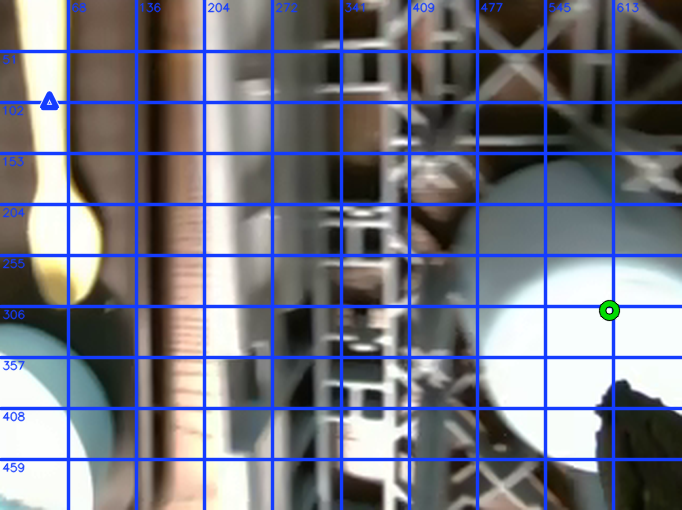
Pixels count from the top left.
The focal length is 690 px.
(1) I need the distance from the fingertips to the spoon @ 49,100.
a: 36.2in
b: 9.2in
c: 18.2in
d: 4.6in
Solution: b
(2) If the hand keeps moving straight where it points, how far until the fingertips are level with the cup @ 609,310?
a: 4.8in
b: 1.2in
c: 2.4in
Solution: c
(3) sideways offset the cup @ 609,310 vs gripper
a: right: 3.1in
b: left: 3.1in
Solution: a
